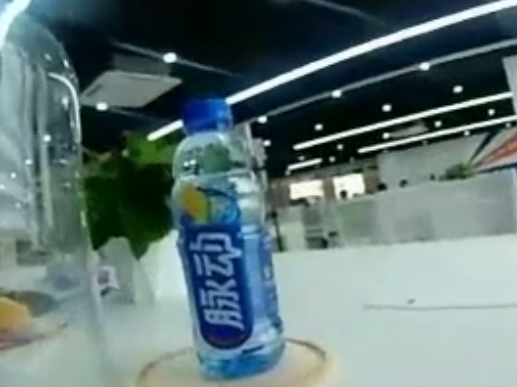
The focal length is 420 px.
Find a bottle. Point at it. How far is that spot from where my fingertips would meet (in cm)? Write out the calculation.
Where the fingertips would meet: pixel (292, 376), depth: about 12.8 cm
Bottle: pixel (216, 194), depth: about 28.3 cm
Forward = object depth - fingertip depth = 28.3 - 12.8 = 15.5 cm
Right of the fingertips: about -3.9 cm
Down from the fingertips: about -6.4 cm
Total distance = sqrt(forward^2 + right^2 + down^2) = sqrt(15.5^2 + (-3.9)^2 + (-6.4)^2) = 17.2 cm
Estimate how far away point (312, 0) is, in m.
3.298
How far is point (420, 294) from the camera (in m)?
0.520
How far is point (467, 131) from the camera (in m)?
4.771
